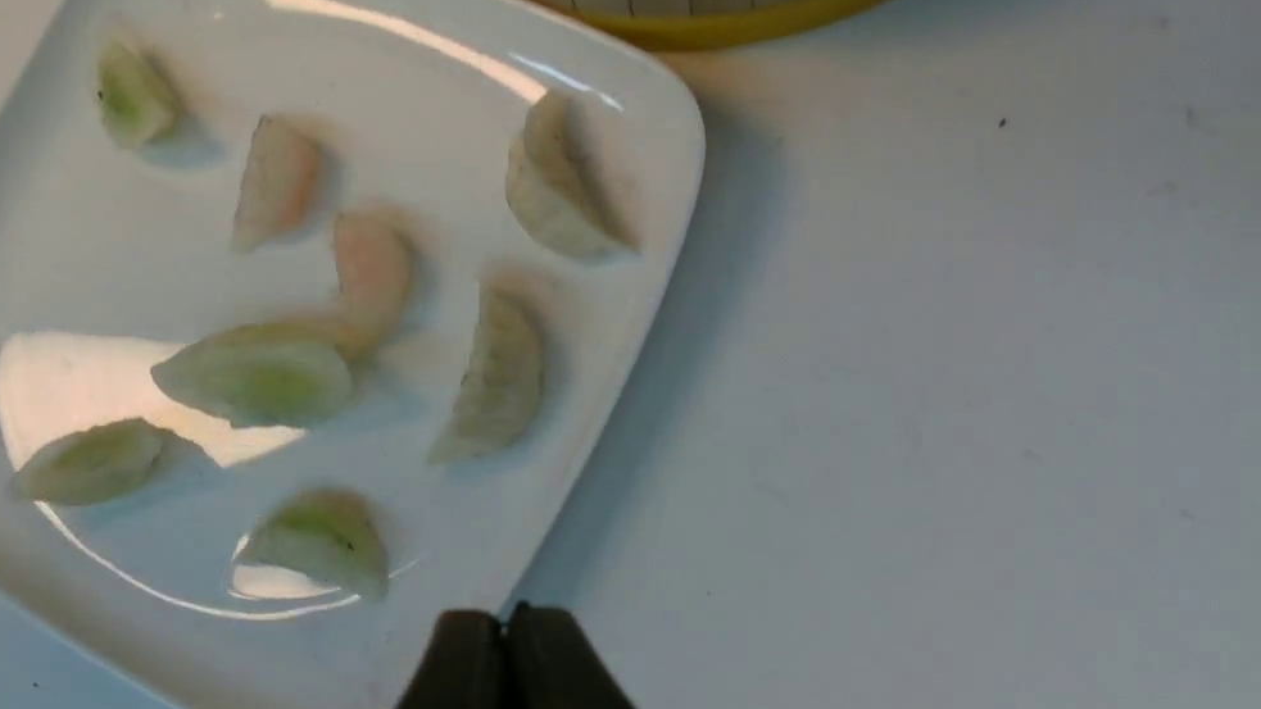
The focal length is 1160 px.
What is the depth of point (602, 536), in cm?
33.9
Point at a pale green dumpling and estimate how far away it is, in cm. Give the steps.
Location: (317, 539)
Edges: (268, 518), (386, 554)
Size in the image = sqrt((386 - 268)^2 + (554 - 518)^2) = 123 px
Real size: about 3.7 cm
Depth = focal length * real size / size in the image = 1160 * 3.7 / 123 = 34.9 cm
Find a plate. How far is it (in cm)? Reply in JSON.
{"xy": [77, 273], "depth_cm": 39.7}
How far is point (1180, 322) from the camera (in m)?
0.316
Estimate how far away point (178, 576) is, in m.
0.365
